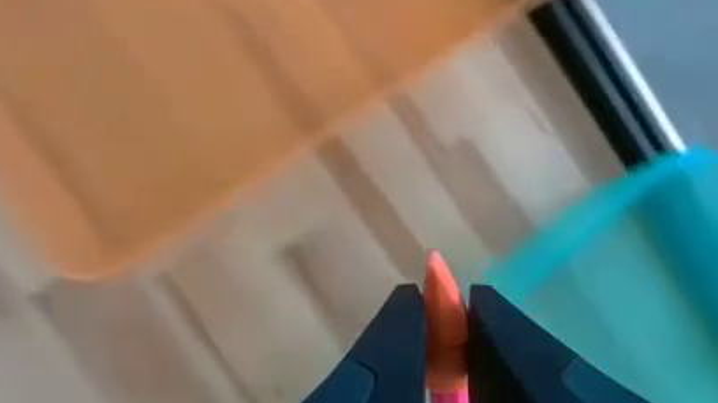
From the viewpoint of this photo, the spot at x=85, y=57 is 25.7 centimetres away.
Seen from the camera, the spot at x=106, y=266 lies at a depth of 24.9 centimetres.
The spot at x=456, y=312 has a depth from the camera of 9.4 centimetres.
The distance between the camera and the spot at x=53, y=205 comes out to 24.7 centimetres.
